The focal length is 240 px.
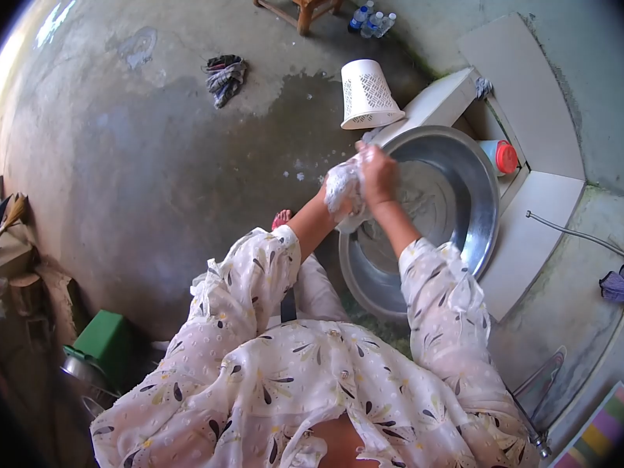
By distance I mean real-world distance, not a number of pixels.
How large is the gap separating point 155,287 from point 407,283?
154.3 cm

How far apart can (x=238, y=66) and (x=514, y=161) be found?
4.589 ft

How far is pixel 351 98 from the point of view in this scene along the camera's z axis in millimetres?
899

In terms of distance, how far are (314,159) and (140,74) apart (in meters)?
1.18

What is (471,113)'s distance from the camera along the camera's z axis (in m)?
0.87

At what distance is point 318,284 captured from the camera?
2.565 feet

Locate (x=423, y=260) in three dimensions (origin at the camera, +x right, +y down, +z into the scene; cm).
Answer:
(17.0, 4.3, 33.8)

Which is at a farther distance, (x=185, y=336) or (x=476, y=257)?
(x=476, y=257)

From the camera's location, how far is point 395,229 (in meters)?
0.39

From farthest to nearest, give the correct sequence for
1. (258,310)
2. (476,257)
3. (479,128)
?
(479,128), (476,257), (258,310)

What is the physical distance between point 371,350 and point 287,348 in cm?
10.6

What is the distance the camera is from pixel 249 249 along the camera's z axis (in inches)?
13.47

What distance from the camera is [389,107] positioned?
2.824ft

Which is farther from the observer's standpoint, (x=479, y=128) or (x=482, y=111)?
(x=479, y=128)

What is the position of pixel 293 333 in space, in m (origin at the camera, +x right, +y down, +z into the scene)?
(-0.024, 0.126, 0.284)

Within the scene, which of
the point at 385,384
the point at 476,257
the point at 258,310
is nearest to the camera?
the point at 385,384

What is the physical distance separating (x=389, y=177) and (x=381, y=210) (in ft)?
0.19

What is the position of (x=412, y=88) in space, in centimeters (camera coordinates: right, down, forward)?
(55.5, -80.7, 107.2)

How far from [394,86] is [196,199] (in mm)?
1217

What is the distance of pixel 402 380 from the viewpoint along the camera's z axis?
0.24 m

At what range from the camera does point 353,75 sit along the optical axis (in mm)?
862

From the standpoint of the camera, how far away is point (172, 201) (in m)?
1.11

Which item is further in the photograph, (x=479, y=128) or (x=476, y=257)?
(x=479, y=128)
